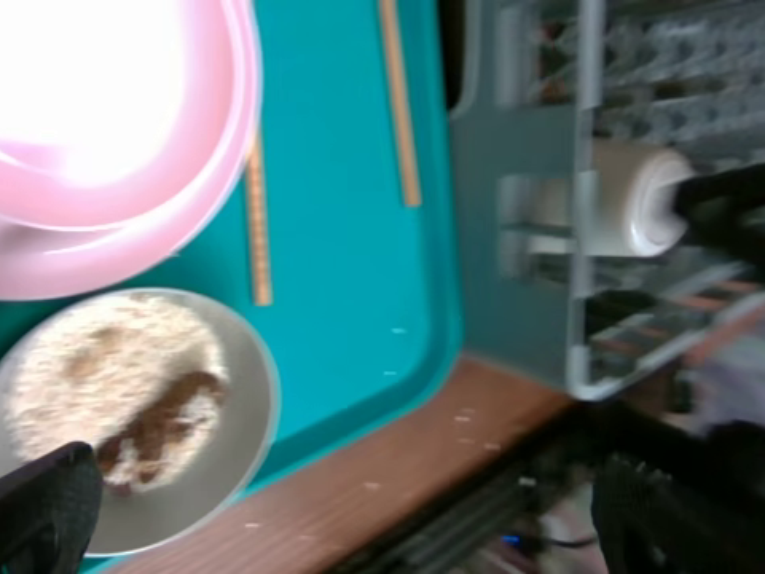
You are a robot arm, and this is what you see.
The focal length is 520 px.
(1) side-to-side offset of the large teal serving tray at pixel [359, 326] from fingertips
Solution: I need to move sideways to line up with the large teal serving tray at pixel [359, 326], and the move is 0.6 cm right.
(2) How far must the end effector move forward until its tips are level with the large teal serving tray at pixel [359, 326]?
Solution: Moving straight along its axis, the tool tip reaches the level of the large teal serving tray at pixel [359, 326] after 20.7 cm.
